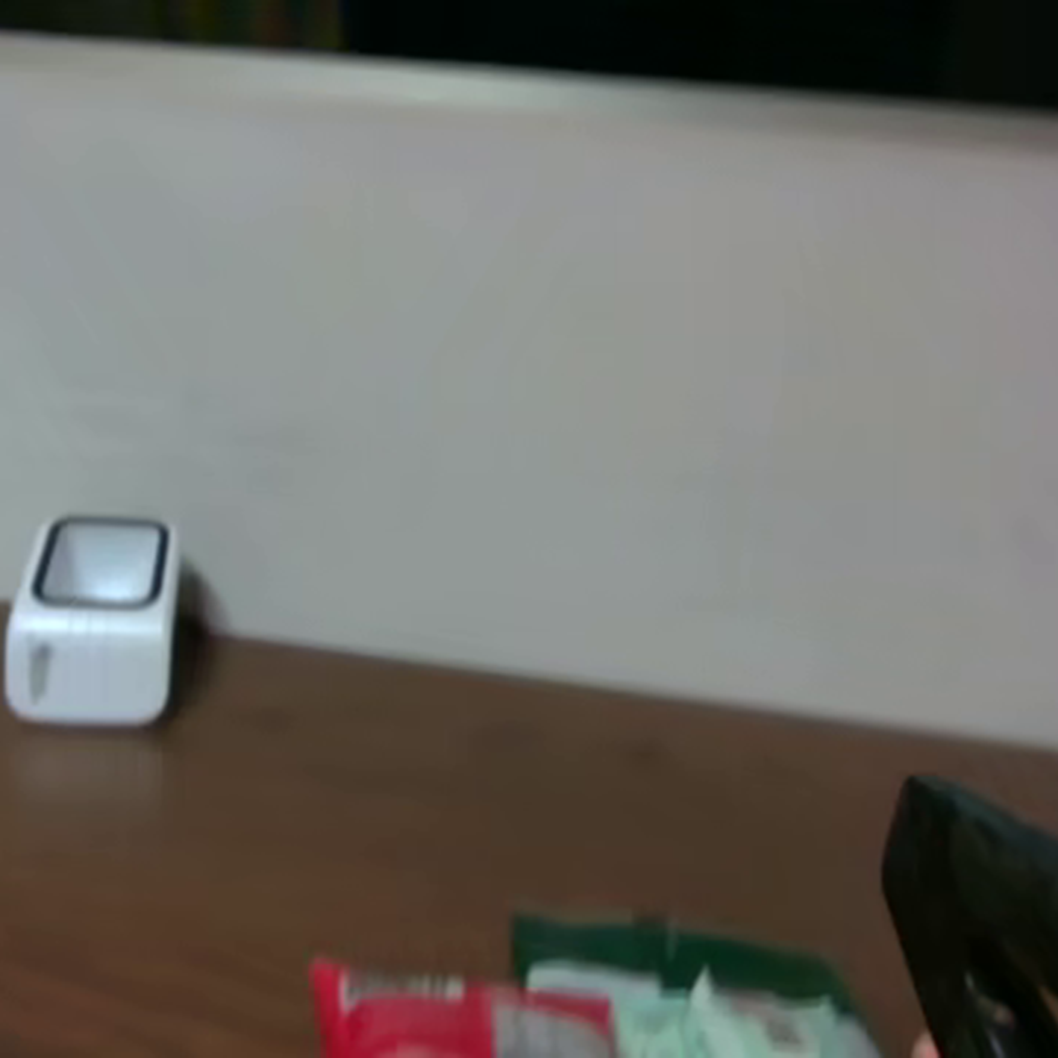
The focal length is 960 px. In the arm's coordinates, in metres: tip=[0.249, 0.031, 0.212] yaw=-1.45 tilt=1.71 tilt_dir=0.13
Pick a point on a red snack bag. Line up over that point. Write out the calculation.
Red snack bag: at (386, 1015)
Where the gripper would land: below the image
Gap right in the image ≈ 0.011 m
Gap up in the image ≈ 0.175 m
Image right, in the arm's axes = (cos(yaw), sin(yaw)) = (cos(-1.45), sin(-1.45)) = (0.121, -0.993)
Image up, in the arm's axes = (-sin(yaw), cos(yaw)) = (0.993, 0.121)
Move = gap right × image right + gap up × image up = 0.011 × (0.121, -0.993) + 0.175 × (0.993, 0.121) = (0.175, 0.010) m
Goal = tip + move = (0.249, 0.031) + (0.175, 0.010) = (0.424, 0.041) m
Distance to move = √(0.175² + 0.010²) = 0.175 m
Lined up already (within 0.02 m)? 0.175 ≥ 0.02, so no
